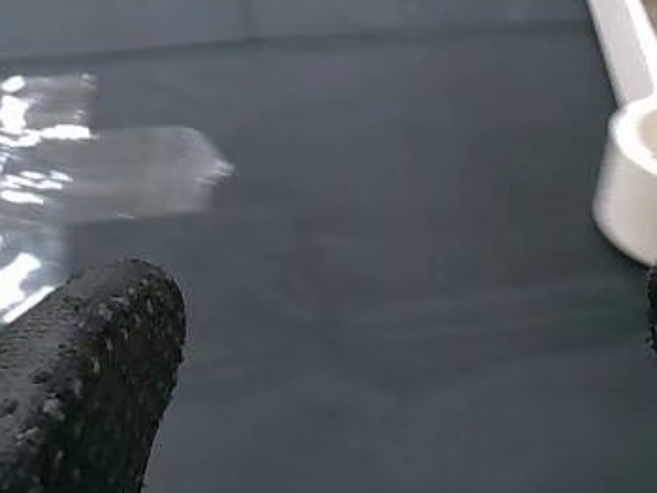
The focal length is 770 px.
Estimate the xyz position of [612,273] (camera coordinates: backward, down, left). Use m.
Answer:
(-0.231, 0.008, -0.087)

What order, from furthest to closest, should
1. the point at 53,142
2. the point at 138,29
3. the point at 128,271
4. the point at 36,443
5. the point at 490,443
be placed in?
the point at 138,29, the point at 53,142, the point at 490,443, the point at 128,271, the point at 36,443

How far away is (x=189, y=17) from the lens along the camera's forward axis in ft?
1.23

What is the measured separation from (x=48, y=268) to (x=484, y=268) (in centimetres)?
13.5

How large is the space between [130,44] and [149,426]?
0.29 m

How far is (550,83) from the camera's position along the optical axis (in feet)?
1.06

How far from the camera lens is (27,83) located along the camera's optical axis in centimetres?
32.7

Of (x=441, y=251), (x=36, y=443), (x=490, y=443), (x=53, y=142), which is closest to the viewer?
(x=36, y=443)

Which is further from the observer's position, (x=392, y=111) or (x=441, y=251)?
(x=392, y=111)

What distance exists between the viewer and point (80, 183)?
0.899 feet

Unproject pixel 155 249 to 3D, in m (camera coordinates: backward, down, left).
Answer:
(-0.247, 0.001, 0.055)

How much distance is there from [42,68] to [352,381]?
0.715 ft

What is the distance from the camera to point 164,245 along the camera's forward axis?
24.8 centimetres

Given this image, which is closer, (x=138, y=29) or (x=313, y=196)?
(x=313, y=196)

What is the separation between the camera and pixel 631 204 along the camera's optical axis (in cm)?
22.6

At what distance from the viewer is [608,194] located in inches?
9.40

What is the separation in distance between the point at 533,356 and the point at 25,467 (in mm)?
167

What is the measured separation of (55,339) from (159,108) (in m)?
0.25

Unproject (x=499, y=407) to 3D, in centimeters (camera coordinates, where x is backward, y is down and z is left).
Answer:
(-19.6, 4.1, -4.4)

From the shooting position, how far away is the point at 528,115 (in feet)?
0.99

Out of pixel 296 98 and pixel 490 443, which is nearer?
pixel 490 443

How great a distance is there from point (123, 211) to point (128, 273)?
6.97 inches

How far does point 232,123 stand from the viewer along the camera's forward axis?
0.988 feet
